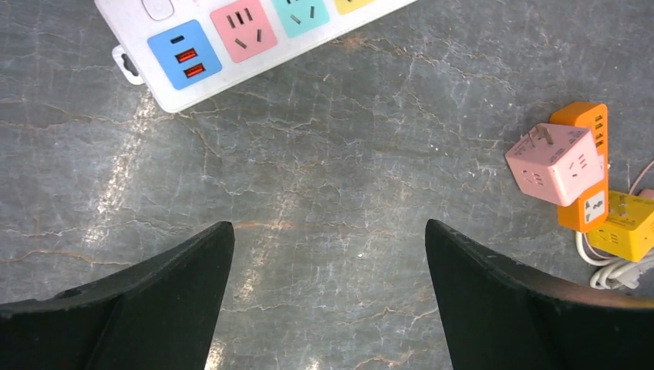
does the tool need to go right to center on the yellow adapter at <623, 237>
yes

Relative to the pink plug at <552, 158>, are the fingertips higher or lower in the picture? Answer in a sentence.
In the picture, the fingertips appear lower than the pink plug at <552, 158>.

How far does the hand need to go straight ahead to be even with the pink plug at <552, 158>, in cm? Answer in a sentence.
The along-axis distance from the fingertips to the pink plug at <552, 158> works out to 14.6 cm.

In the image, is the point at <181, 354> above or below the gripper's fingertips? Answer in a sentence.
In the image, the point at <181, 354> is below the gripper's fingertips.

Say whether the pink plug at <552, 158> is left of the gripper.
no

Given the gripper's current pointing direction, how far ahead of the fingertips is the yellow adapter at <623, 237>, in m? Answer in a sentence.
Along the gripper's pointing direction, the yellow adapter at <623, 237> lies ahead of the fingertips by 0.128 m.

